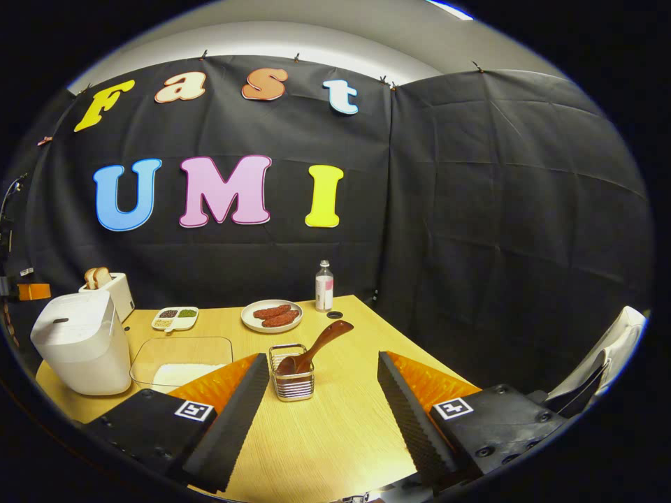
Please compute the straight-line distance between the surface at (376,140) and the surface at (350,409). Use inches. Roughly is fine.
roughly 51 in
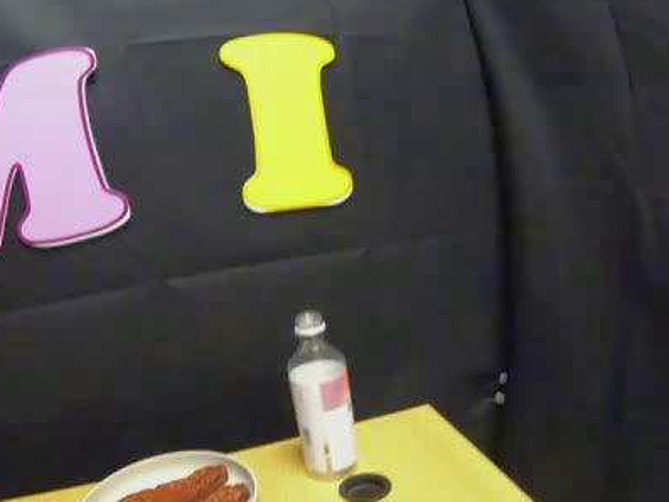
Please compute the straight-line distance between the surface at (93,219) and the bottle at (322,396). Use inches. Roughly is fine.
roughly 16 in
